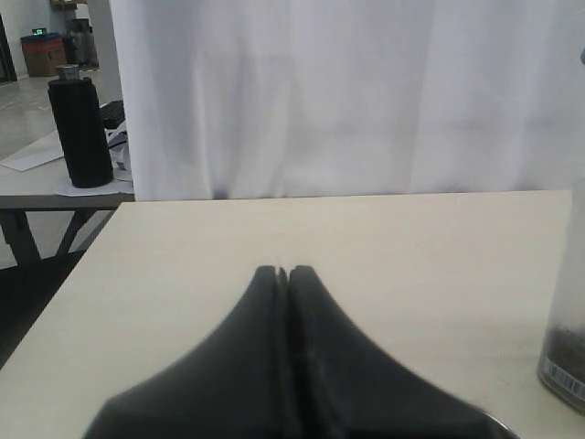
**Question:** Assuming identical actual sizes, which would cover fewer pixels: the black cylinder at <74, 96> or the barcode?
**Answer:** the black cylinder

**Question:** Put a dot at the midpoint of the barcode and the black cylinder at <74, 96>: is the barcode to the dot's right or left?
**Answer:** right

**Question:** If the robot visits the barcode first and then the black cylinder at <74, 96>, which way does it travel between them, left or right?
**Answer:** left

